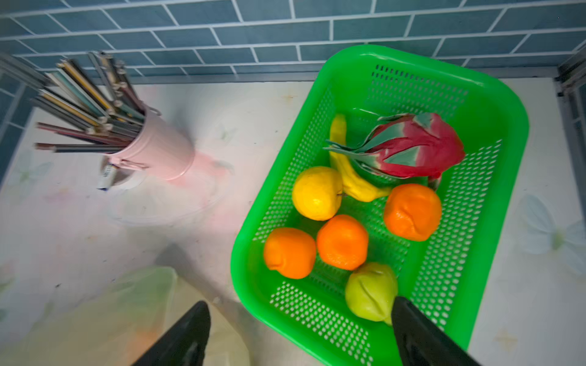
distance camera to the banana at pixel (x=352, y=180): 31.7 cm.
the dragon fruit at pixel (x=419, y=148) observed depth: 26.8 cm.
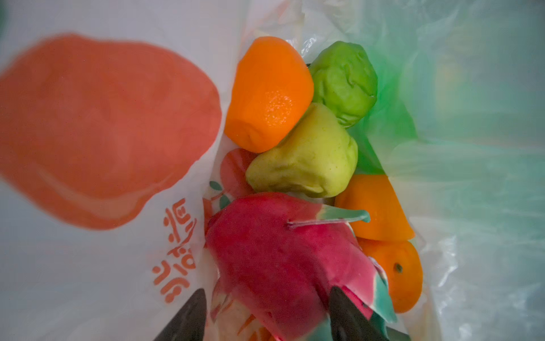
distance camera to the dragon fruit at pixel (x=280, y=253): 9.7 cm.
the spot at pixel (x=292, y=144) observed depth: 12.7 cm.
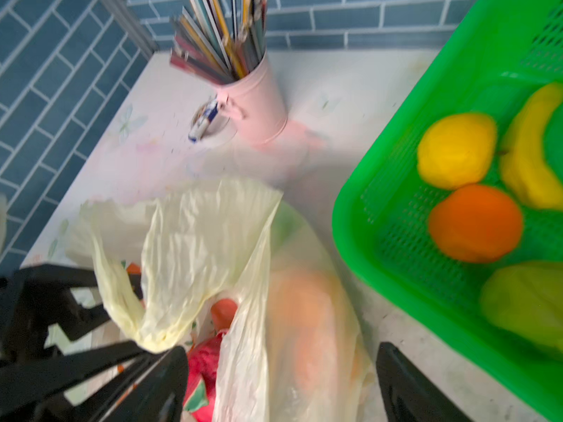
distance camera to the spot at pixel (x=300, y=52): 48.2 cm.
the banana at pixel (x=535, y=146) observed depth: 25.9 cm.
